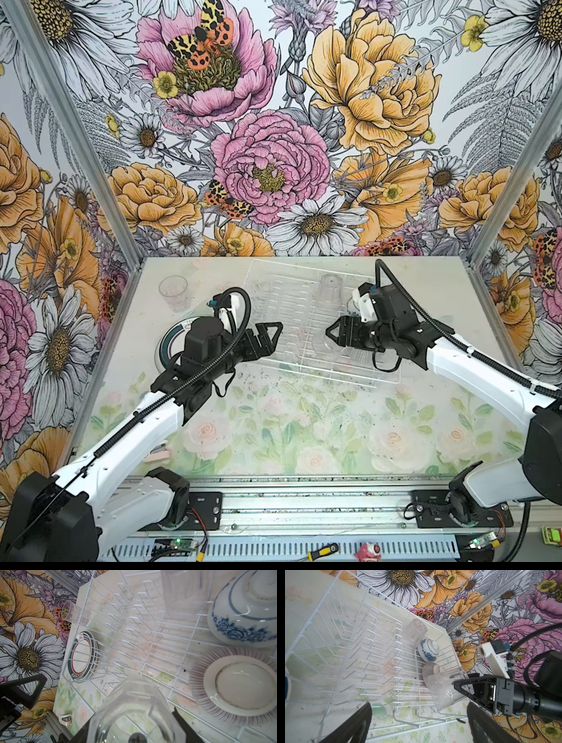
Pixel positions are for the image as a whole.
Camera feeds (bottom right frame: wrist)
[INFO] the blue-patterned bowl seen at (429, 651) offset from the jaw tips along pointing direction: 309 millimetres.
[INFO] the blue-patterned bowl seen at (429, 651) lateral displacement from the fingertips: Right 42 millimetres.
